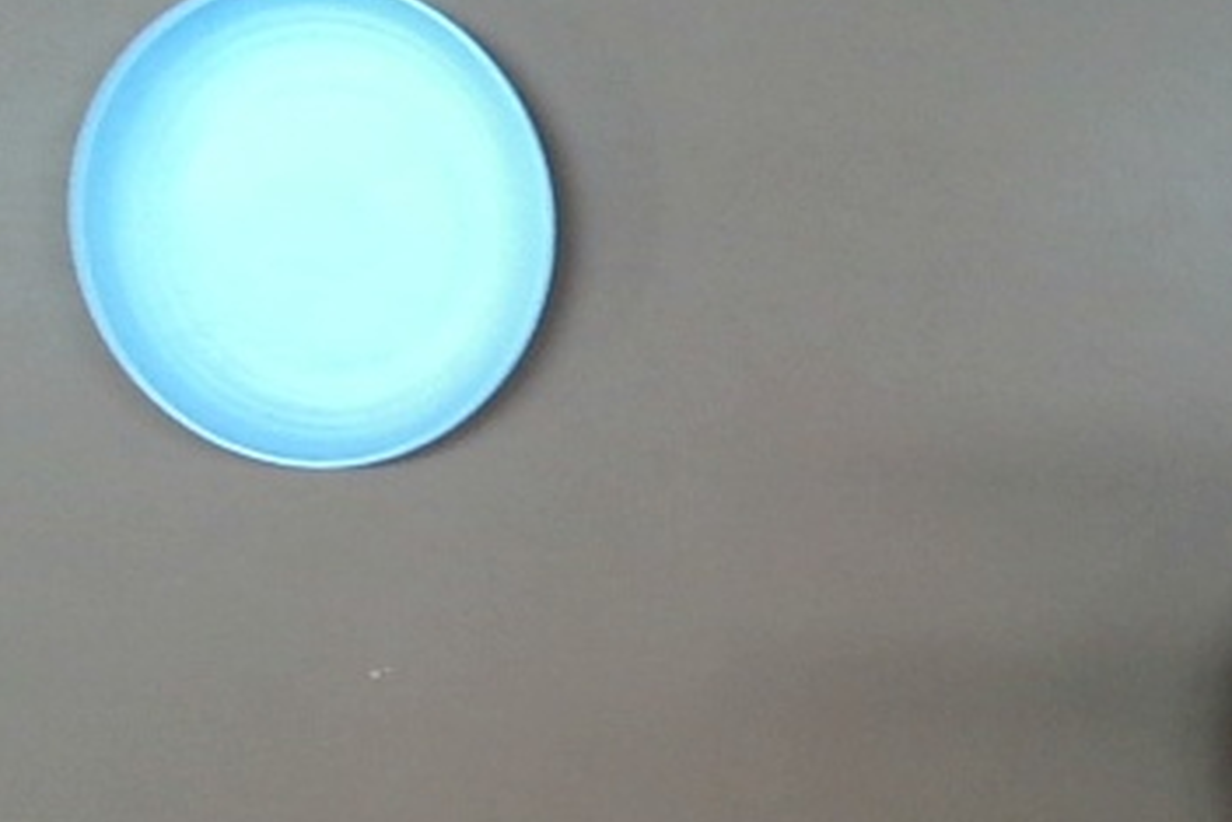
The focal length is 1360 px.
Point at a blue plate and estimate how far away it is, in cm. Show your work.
Pixel: (309, 166)
Opposite edges: (71, 220), (554, 220)
Size in the image = 554 - 71 = 483 px
True size ≈ 20.0 cm
Depth = focal length · true size / size in the image = 1360 · 20.0 / 483 = 56.3 cm
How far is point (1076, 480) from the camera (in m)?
0.59
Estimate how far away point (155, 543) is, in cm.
60.7
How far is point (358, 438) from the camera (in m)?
0.58
